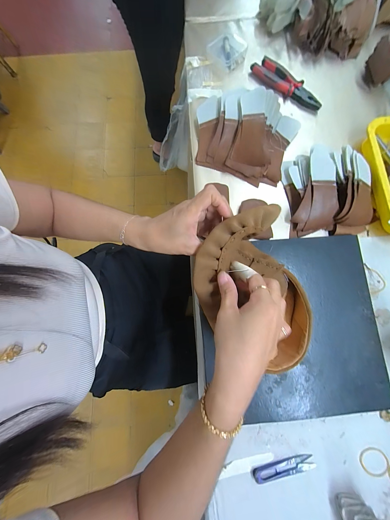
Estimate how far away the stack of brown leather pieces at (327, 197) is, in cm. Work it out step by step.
Edges: (281, 180), (371, 180)
Real span across the line of sight ≈ 18.0 cm
Span in pixels = 371 - 281 = 90 px
Focal length ≈ 200 px
Distance from the camera = focal length * real span / span in pixels = 200 * 18.0 / 90 = 40.0 cm
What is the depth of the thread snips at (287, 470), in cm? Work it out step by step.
Edges: (253, 479), (313, 462)
Real span across the line of sight ≈ 10.2 cm
Span in pixels = sqrt((313 - 253)^2 + (479 - 462)^2) = 62 px
Distance from the camera = focal length * real span / span in pixels = 200 * 10.2 / 62 = 32.9 cm
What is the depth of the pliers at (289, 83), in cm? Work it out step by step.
Edges: (253, 63), (321, 107)
Real span across the line of sight ≈ 18.8 cm
Span in pixels = sqrt((321 - 253)^2 + (107 - 63)^2) = 81 px
Distance from the camera = focal length * real span / span in pixels = 200 * 18.8 / 81 = 46.4 cm
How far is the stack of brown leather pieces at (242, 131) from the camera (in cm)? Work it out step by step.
Edges: (197, 130), (298, 130)
Real span across the line of sight ≈ 21.3 cm
Span in pixels = 298 - 197 = 101 px
Distance from the camera = focal length * real span / span in pixels = 200 * 21.3 / 101 = 42.2 cm
